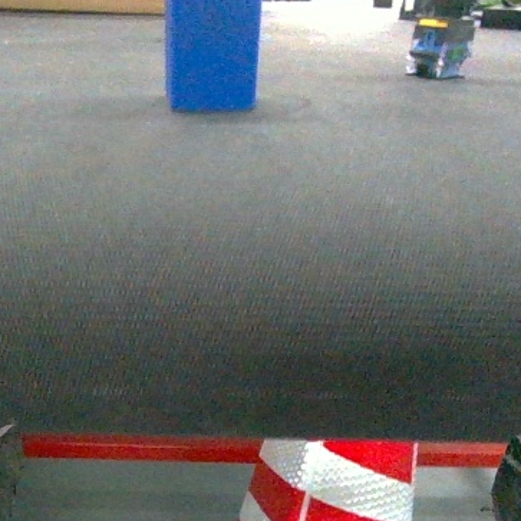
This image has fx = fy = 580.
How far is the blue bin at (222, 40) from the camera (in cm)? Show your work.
Physical size ≈ 4.5 cm
Edges: (167, 40), (259, 40)
Size in the image = 259 − 167 = 92 px
Distance from the camera = focal length × physical size ÷ size in the image = 580 × 4.5 ÷ 92 = 28.4 cm
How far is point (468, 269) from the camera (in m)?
0.178
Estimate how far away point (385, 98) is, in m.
0.356
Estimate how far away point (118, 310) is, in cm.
17.1
